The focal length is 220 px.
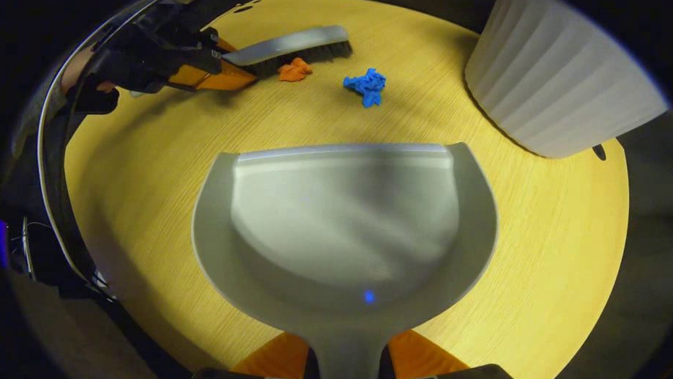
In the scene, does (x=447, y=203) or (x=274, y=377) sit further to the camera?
(x=447, y=203)

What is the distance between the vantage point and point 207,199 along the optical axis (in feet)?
0.505

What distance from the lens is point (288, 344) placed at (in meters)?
0.090

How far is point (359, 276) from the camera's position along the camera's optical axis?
0.150m

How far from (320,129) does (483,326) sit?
29.7cm

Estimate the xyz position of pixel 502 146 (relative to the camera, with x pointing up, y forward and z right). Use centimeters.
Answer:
(7.5, 20.9, 20.2)

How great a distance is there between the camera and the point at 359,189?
176 mm

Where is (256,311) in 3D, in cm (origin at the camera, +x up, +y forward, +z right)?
(-8.0, 10.8, -5.0)

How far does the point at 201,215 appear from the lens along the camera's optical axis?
0.469 ft

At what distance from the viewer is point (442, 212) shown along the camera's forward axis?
163 mm

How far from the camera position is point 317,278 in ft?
0.497

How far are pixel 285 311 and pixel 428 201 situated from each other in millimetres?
142

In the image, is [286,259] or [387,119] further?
[387,119]

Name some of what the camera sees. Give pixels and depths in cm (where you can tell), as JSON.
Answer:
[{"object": "orange scrap", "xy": [295, 69]}, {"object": "dustpan", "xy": [346, 228], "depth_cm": 16.7}, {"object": "garbage bin", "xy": [558, 89]}, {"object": "blue scrap", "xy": [366, 86]}, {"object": "desk", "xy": [536, 264]}]

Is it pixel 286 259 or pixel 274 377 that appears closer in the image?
pixel 274 377

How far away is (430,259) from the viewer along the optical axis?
0.486 feet

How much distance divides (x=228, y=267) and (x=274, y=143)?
0.145 meters

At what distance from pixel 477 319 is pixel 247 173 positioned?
280 millimetres
